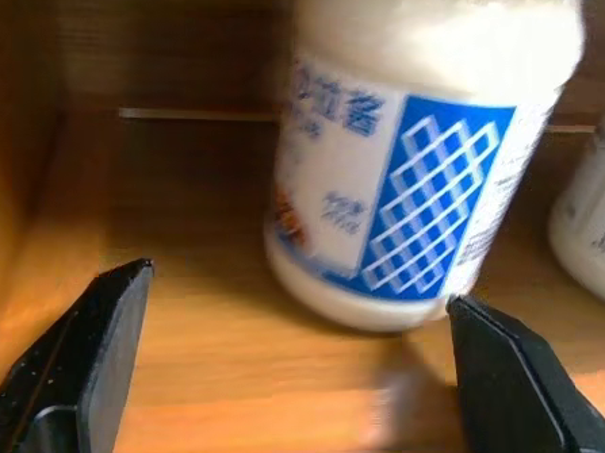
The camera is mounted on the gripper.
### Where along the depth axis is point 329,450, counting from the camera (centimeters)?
9.9 cm

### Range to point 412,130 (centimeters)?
9.7 cm

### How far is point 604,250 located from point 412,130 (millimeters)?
78 mm

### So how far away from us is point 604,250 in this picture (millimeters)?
142 mm

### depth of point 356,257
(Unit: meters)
0.114 m

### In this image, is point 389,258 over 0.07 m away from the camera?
yes

